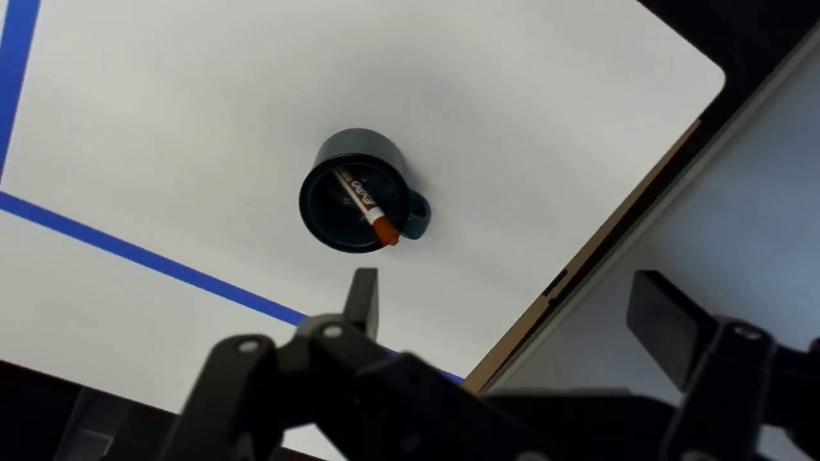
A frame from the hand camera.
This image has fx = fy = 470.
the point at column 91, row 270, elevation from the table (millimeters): 0
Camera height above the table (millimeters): 476
